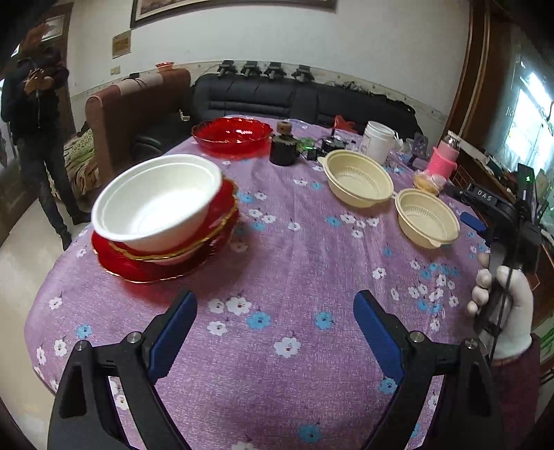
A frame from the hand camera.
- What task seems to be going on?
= Bowls and dishes seem to be being sorted or stacked on a table.
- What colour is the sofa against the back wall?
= Black
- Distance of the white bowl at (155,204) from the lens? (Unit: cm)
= 24.1
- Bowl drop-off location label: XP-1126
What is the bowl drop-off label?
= XP-1126
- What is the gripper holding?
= The gripper at the bottom edge is open and holding nothing.
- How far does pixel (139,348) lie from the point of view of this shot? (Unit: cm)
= 6.1
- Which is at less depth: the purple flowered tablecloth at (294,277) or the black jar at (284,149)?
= purple flowered tablecloth
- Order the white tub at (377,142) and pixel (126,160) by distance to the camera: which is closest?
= white tub at (377,142)
